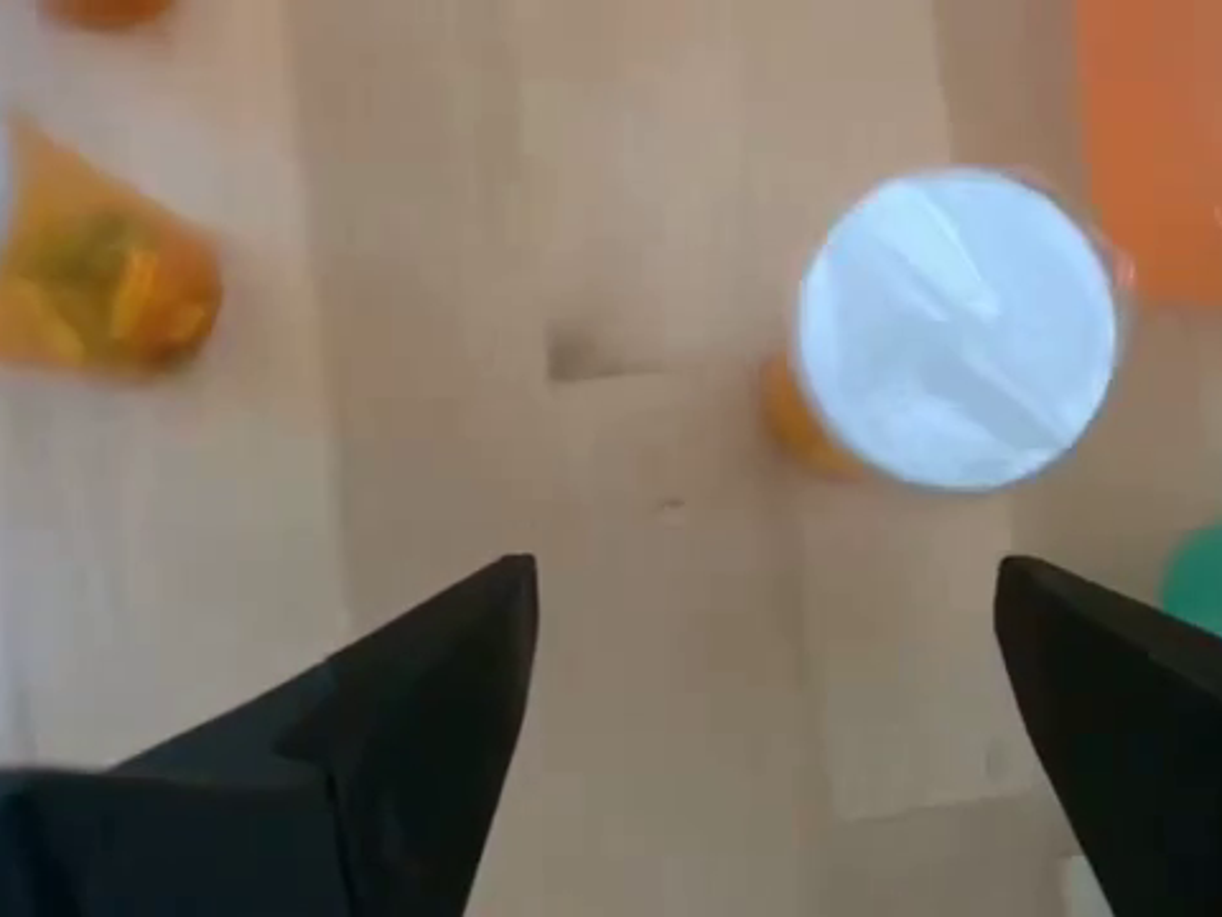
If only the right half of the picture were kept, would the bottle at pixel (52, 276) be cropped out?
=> yes
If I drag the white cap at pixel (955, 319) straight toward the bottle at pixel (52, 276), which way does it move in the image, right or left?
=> left
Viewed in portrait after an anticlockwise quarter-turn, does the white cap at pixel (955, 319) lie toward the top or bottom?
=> top
